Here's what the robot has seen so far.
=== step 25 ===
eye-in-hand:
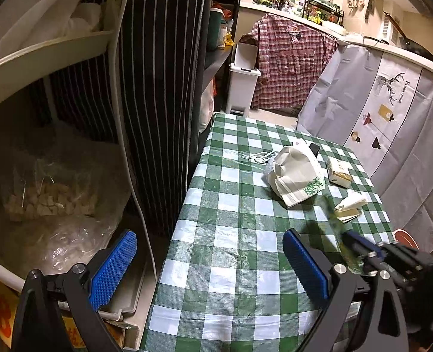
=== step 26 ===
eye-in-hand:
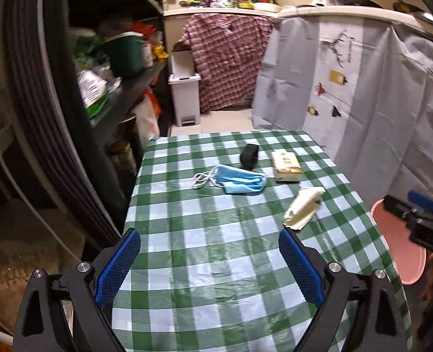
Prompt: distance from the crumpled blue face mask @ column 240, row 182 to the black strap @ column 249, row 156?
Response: 6 cm

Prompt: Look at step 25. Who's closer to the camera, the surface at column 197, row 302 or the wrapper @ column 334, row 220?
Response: the surface at column 197, row 302

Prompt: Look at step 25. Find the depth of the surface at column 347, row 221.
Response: 27 cm

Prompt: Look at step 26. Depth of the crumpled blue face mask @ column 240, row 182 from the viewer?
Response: 33 cm

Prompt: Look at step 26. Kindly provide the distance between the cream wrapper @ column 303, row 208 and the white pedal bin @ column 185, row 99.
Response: 103 cm

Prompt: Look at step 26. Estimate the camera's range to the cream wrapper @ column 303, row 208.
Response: 26 cm

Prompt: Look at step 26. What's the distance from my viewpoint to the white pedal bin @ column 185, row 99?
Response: 108 cm

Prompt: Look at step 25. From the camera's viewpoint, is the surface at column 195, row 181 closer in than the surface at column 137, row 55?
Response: no

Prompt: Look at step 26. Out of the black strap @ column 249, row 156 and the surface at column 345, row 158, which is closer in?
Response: the black strap @ column 249, row 156

